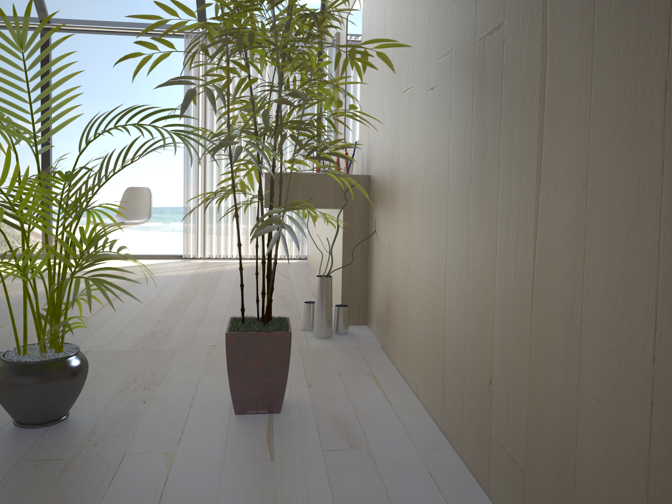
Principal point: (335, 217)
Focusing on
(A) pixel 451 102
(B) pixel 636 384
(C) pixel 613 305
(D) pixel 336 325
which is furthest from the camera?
(D) pixel 336 325

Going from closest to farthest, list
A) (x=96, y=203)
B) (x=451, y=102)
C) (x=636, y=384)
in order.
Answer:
(x=636, y=384)
(x=451, y=102)
(x=96, y=203)

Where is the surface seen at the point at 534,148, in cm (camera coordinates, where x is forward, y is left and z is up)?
(115, -39, 14)

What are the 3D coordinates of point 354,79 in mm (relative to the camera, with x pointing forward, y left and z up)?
(3563, -111, 847)

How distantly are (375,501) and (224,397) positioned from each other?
781 millimetres

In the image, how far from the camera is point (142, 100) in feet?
49.3

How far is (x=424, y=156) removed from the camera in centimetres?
194

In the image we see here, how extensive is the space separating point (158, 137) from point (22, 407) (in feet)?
47.0

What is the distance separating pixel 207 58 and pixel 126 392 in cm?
385

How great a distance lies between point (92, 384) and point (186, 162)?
3447mm

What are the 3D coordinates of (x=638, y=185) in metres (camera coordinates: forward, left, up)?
(0.83, -0.43, 0.05)

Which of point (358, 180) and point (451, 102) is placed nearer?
point (451, 102)

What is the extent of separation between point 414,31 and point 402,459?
4.72 feet

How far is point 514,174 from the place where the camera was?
1244 mm

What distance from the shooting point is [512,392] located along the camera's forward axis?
4.06ft

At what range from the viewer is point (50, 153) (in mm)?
5245

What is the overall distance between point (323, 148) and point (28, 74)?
14.5 meters

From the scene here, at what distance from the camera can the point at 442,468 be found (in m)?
1.48

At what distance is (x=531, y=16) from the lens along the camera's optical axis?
118cm

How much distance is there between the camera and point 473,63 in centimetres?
150

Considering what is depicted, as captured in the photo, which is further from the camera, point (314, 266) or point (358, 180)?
point (314, 266)

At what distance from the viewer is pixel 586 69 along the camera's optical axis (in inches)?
38.2
